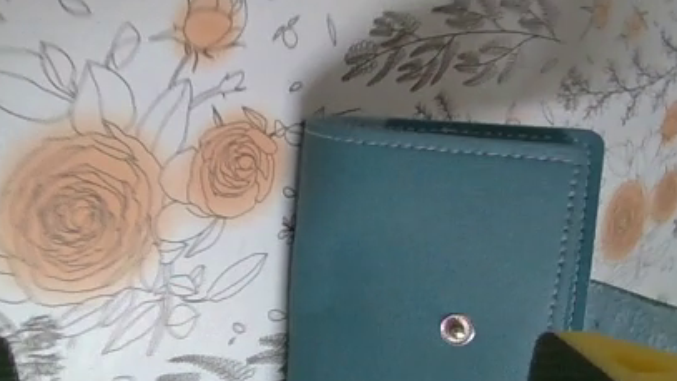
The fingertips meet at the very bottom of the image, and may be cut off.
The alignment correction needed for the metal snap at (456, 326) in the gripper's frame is 50mm to the right and 50mm down.
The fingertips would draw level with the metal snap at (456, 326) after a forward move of 61mm.
